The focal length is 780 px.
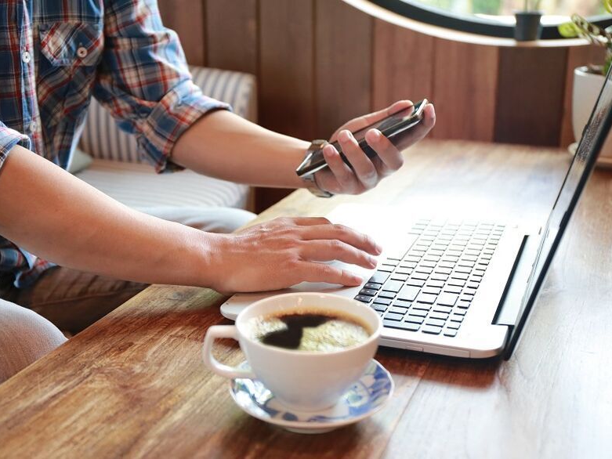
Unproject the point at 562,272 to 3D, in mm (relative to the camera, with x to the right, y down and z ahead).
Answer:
(323, 54, 974)

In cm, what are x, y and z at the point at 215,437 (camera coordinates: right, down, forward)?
(-7, 16, 62)

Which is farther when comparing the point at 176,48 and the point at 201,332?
the point at 176,48

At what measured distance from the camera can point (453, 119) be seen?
183 centimetres

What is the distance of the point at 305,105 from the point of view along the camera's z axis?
2061mm

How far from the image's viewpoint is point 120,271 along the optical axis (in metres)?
0.88

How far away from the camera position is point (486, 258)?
956mm

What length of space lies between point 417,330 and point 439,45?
119 cm

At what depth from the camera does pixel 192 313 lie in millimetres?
846

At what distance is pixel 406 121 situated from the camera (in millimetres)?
1064

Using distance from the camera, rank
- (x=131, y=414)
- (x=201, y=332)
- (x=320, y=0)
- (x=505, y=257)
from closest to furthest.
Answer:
(x=131, y=414), (x=201, y=332), (x=505, y=257), (x=320, y=0)

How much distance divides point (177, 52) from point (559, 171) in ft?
2.48

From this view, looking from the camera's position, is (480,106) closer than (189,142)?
No

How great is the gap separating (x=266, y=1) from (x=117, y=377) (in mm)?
1481

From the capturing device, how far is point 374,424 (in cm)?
63

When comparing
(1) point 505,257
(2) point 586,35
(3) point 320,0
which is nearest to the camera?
(1) point 505,257

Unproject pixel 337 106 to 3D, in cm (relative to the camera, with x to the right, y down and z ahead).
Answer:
(8, -32, 201)

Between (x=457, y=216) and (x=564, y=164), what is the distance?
1.66 ft

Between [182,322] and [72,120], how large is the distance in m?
0.65

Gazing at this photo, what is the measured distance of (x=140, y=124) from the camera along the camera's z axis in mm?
1346

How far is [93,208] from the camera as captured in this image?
0.86 metres

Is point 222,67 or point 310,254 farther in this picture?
point 222,67

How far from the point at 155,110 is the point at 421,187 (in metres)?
0.48
